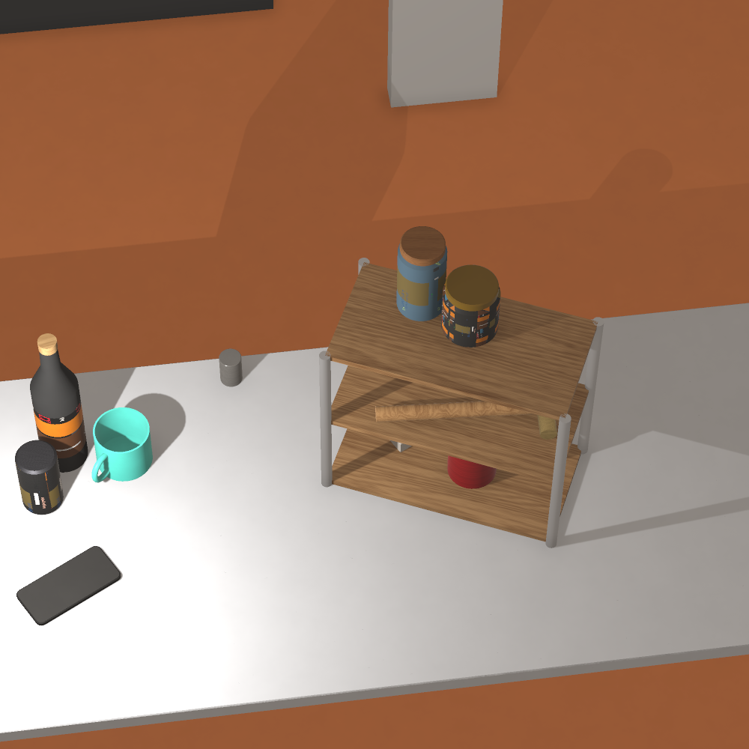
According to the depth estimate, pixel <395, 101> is 5.81 metres from the camera.
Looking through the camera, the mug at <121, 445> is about 4.20 metres away.
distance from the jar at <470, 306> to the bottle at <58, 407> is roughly 0.69 metres
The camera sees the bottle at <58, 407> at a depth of 4.03 metres.
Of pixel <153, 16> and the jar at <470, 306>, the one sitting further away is pixel <153, 16>.
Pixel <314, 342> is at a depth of 5.43 metres.
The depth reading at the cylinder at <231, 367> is 4.23 metres.
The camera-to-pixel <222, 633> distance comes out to 3.99 metres.
